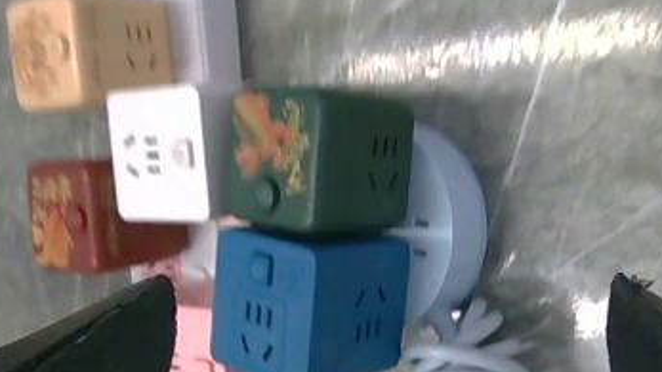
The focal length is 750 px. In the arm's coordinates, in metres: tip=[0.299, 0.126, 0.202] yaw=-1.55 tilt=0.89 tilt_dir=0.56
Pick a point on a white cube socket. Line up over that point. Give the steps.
White cube socket: at (166, 128)
Spot straight below the gripper: (654, 189)
Gap right in the picture ≈ -0.185 m
Gap up in the picture ≈ 0.025 m
Picture right, in the arm's axes = (cos(yaw), sin(yaw)) = (cos(-1.55), sin(-1.55)) = (0.021, -1.000)
Picture up, in the arm's axes = (-sin(yaw), cos(yaw)) = (1.000, 0.021)
Move = gap right * picture right + gap up * picture up = -0.185 * (0.021, -1.000) + 0.025 * (1.000, 0.021) = (0.021, 0.186) m
Goal = tip + move = (0.299, 0.126) + (0.021, 0.186) = (0.320, 0.312) m
Length of the move = sqrt(0.021^2 + 0.186^2) = 0.187 m
Lined up to begin with (within 0.02 m)? 0.187 >= 0.02, so no
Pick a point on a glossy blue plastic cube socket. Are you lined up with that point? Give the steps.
Glossy blue plastic cube socket: at (308, 311)
Spot straight below the gripper: (654, 189)
Gap right in the picture ≈ -0.100 m
Gap up in the picture ≈ -0.042 m
Picture right, in the arm's axes = (cos(yaw), sin(yaw)) = (cos(-1.55), sin(-1.55)) = (0.021, -1.000)
Picture up, in the arm's axes = (-sin(yaw), cos(yaw)) = (1.000, 0.021)
Move = gap right * picture right + gap up * picture up = -0.100 * (0.021, -1.000) + (-0.042) * (1.000, 0.021) = (-0.044, 0.099) m
Goal = tip + move = (0.299, 0.126) + (-0.044, 0.099) = (0.255, 0.225) m
Length of the move = sqrt((-0.044)^2 + 0.099^2) = 0.108 m
Lined up (within 0.02 m)? 0.108 >= 0.02, so no
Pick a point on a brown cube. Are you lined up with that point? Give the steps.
Brown cube: at (79, 229)
Spot straight below the gripper: (654, 189)
Gap right in the picture ≈ -0.249 m
Gap up in the picture ≈ -0.026 m
Picture right, in the arm's axes = (cos(yaw), sin(yaw)) = (cos(-1.55), sin(-1.55)) = (0.021, -1.000)
Picture up, in the arm's axes = (-sin(yaw), cos(yaw)) = (1.000, 0.021)
Move = gap right * picture right + gap up * picture up = -0.249 * (0.021, -1.000) + (-0.026) * (1.000, 0.021) = (-0.031, 0.248) m
Goal = tip + move = (0.299, 0.126) + (-0.031, 0.248) = (0.268, 0.374) m
Length of the move = sqrt((-0.031)^2 + 0.248^2) = 0.250 m
Lined up (within 0.02 m)? 0.250 >= 0.02, so no
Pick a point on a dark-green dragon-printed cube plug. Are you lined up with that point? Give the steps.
Dark-green dragon-printed cube plug: at (319, 166)
Spot straight below the gripper: (654, 189)
Gap right in the picture ≈ -0.099 m
Gap up in the picture ≈ 0.012 m
Picture right, in the arm's axes = (cos(yaw), sin(yaw)) = (cos(-1.55), sin(-1.55)) = (0.021, -1.000)
Picture up, in the arm's axes = (-sin(yaw), cos(yaw)) = (1.000, 0.021)
Move = gap right * picture right + gap up * picture up = -0.099 * (0.021, -1.000) + 0.012 * (1.000, 0.021) = (0.010, 0.099) m
Goal = tip + move = (0.299, 0.126) + (0.010, 0.099) = (0.309, 0.225) m
Length of the move = sqrt(0.010^2 + 0.099^2) = 0.100 m
Lined up (within 0.02 m)? 0.100 >= 0.02, so no
